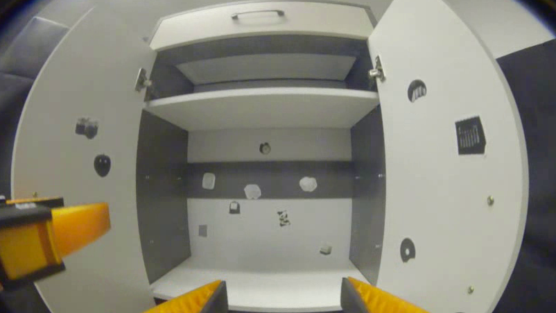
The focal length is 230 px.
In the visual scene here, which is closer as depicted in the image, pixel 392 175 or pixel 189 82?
pixel 392 175

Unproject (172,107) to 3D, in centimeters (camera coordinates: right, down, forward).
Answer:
(-22.1, -12.6, 43.0)

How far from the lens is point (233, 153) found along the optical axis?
2.131 feet

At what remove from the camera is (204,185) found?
636 mm

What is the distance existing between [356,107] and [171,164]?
47.6cm

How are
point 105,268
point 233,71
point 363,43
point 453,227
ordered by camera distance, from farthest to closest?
1. point 233,71
2. point 363,43
3. point 105,268
4. point 453,227

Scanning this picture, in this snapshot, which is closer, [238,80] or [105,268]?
[105,268]

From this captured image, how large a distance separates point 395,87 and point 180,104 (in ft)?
1.30

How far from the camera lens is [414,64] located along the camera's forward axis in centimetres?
23.6

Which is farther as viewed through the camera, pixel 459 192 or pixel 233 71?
pixel 233 71

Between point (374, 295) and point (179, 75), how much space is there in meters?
0.66

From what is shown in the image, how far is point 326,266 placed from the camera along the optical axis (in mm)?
541

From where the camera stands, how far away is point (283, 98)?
417 mm

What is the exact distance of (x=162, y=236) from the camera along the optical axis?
456 millimetres

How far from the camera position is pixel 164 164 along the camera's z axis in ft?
1.66

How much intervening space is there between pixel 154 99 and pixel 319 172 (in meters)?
0.48

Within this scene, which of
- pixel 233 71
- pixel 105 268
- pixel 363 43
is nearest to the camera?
pixel 105 268

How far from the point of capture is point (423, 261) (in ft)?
0.65

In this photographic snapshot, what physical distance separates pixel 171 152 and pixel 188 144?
11.5cm

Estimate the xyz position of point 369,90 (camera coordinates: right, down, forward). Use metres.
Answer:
(0.189, -0.163, 0.424)

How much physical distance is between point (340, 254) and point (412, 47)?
620 mm

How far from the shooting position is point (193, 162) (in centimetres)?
64.8

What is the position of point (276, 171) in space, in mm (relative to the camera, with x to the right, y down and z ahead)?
(-3, 47, 636)
